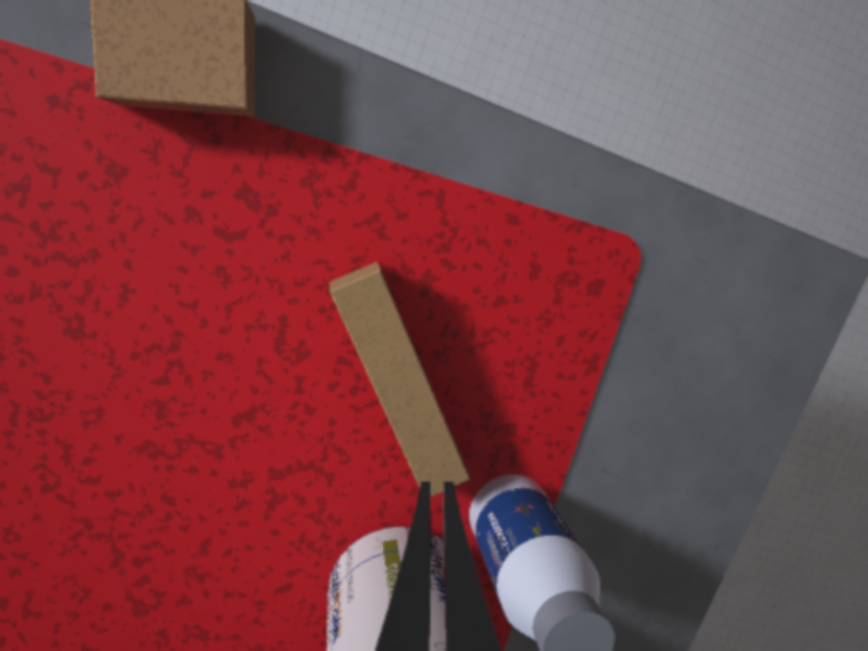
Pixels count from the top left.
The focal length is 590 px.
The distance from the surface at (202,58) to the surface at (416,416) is 0.178 metres.
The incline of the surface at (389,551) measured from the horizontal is 90°.
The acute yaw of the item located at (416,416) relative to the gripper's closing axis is 68°.
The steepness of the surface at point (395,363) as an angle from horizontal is 0°.
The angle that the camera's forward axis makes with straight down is 16°.
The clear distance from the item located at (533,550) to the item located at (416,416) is 0.024 metres.
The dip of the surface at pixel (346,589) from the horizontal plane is 90°.
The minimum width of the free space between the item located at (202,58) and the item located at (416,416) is 0.082 metres.
